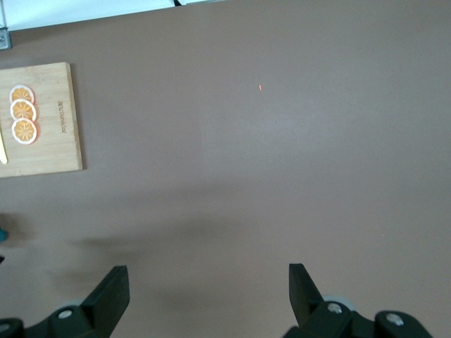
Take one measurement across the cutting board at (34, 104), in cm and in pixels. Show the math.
Real span ≈ 23.5 cm
Edges: (31, 66), (41, 173)
Apparent span = √((41 - 31)² + (173 - 66)²) = 107 px
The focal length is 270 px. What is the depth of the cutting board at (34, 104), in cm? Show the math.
Depth = focal length × real span / apparent span = 270 × 23.5 / 107 = 59.3 cm
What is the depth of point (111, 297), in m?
0.127
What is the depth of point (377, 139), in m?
0.571
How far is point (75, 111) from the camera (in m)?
0.602
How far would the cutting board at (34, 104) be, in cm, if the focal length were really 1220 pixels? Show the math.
Depth = focal length × real span / apparent span = 1220 × 23.5 / 107 = 267.9 cm
